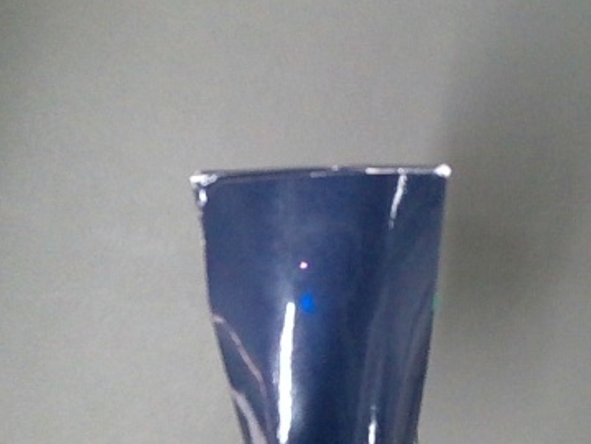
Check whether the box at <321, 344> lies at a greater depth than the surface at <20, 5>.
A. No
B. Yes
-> A
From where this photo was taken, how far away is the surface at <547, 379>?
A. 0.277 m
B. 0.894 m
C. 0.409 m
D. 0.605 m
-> C
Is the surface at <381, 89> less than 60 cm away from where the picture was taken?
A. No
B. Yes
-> B
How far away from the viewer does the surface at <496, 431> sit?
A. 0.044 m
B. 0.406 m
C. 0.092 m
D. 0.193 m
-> B
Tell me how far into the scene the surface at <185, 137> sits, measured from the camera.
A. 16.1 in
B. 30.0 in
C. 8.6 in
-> A
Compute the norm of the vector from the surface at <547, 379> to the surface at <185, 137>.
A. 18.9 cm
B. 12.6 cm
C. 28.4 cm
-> C
